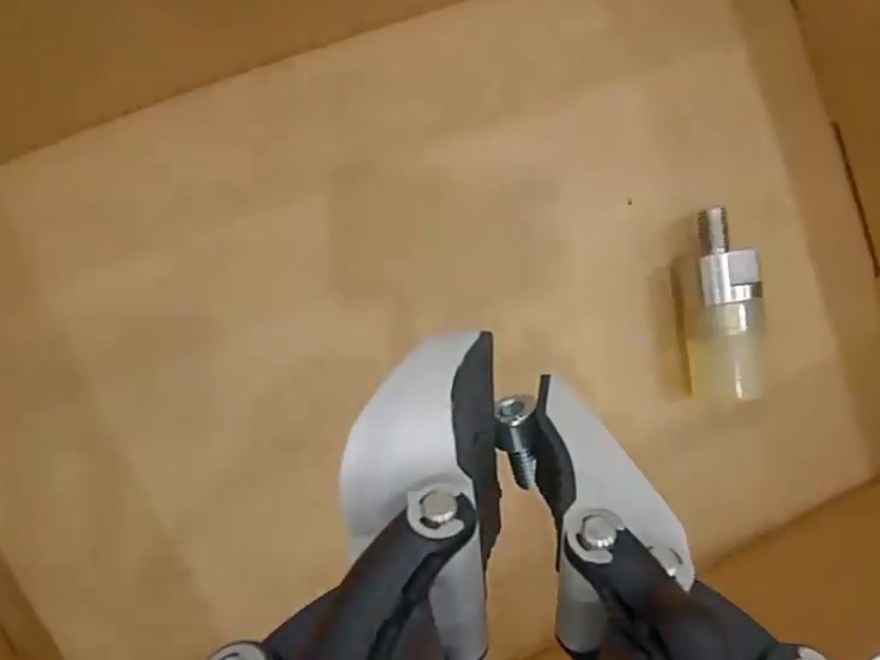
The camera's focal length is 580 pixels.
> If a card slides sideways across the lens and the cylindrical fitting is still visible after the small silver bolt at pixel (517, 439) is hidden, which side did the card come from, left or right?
left
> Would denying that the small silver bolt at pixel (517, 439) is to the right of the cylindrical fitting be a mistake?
no
